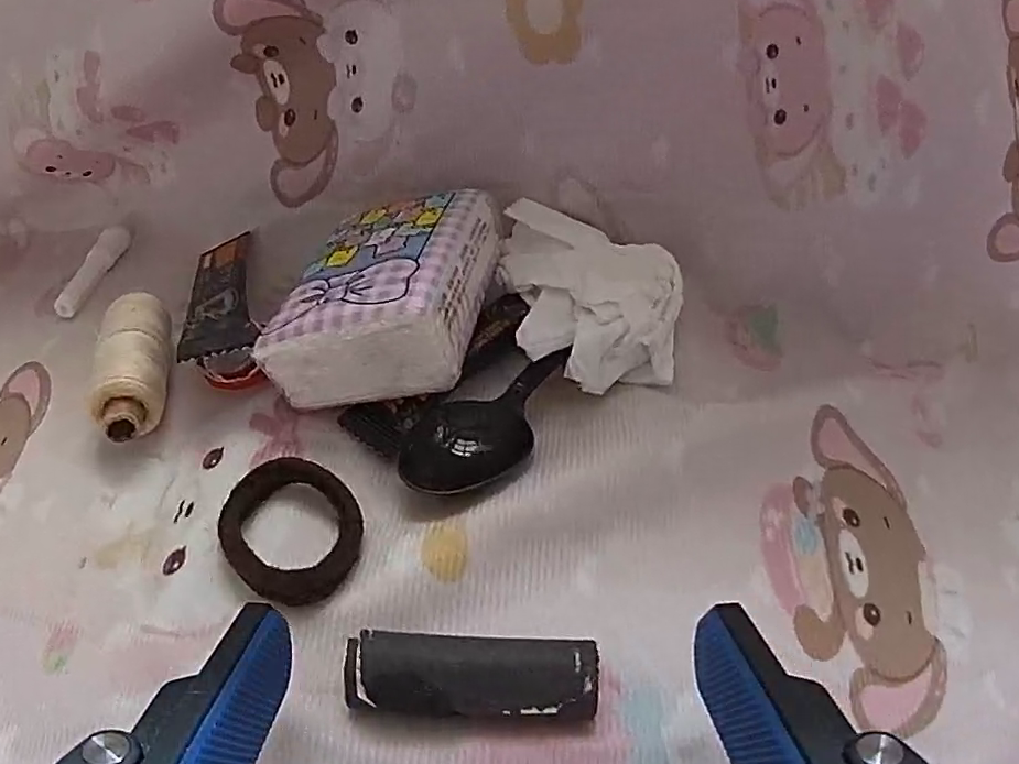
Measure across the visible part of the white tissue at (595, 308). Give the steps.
Real size: about 5.3 cm
Edges: (506, 277), (673, 336)
Apparent size = sqrt((673 - 506)^2 + (336 - 277)^2) = 177 px
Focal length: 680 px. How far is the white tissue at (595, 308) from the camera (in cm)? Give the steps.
Depth = focal length * real size / apparent size = 680 * 5.3 / 177 = 20.4 cm
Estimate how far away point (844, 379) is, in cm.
20.3
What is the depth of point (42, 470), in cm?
16.6
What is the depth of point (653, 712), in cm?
12.9
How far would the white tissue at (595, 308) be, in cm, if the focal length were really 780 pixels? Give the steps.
Depth = focal length * real size / apparent size = 780 * 5.3 / 177 = 23.4 cm
